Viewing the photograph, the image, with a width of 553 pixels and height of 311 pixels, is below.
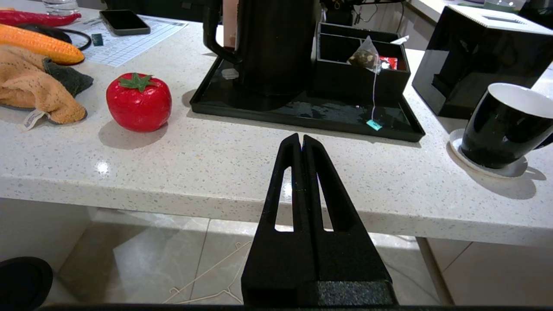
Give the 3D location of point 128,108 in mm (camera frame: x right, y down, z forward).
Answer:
(-179, -63, 332)

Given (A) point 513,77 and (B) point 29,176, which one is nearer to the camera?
(B) point 29,176

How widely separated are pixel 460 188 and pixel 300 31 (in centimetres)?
31.6

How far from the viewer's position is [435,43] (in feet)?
1.739

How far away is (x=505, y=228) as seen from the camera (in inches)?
12.99

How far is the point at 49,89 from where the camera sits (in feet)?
1.141

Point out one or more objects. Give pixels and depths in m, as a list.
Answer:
- black tray [302,114]: 0.447 m
- tall black kettle [276,47]: 0.432 m
- empty black cup [503,125]: 0.360 m
- tea bag [363,58]: 0.490 m
- teal tag [374,125]: 0.433 m

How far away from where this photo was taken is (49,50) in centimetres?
45.6

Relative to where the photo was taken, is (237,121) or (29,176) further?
(237,121)

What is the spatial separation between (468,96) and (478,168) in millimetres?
168

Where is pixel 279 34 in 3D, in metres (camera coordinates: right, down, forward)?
(0.002, -0.190, 0.420)

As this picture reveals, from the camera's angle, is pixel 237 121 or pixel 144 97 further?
pixel 237 121

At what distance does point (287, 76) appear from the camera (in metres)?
0.467

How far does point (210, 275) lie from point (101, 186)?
920mm

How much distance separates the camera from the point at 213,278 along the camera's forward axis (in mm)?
1108

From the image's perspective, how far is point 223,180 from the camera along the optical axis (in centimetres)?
32.9

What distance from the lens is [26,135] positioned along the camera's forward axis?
34.0cm

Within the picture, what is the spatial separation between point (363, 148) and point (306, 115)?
10.4 centimetres
